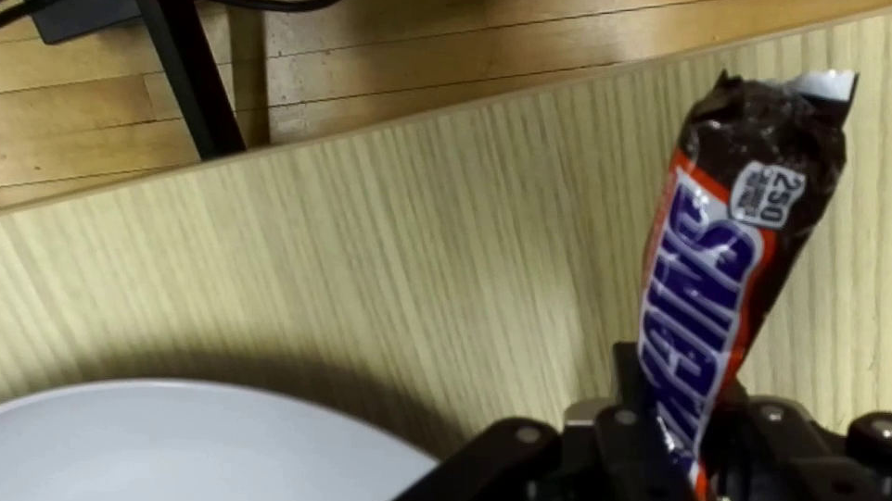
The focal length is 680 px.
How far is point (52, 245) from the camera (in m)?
0.195
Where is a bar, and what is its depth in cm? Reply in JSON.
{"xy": [720, 258], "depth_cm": 11.4}
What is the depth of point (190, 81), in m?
0.778
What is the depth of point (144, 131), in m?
0.907
